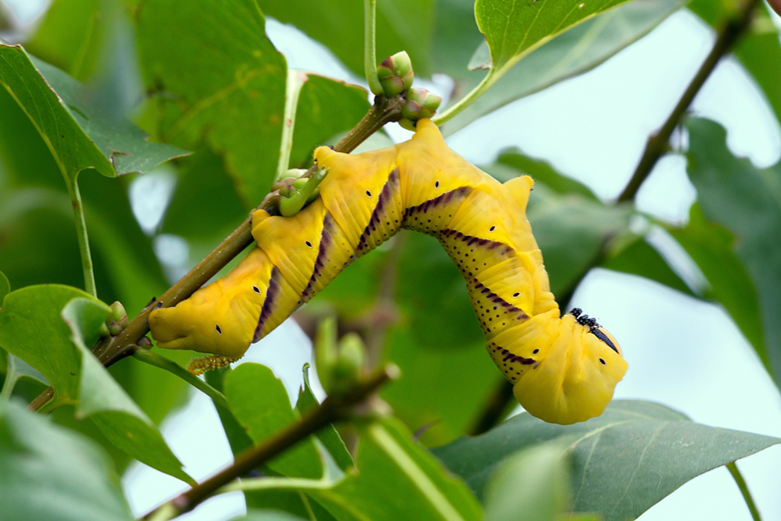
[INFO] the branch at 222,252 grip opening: 0.3 cm
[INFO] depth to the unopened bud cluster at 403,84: 21.3 cm
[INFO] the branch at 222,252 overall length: 9.5 cm
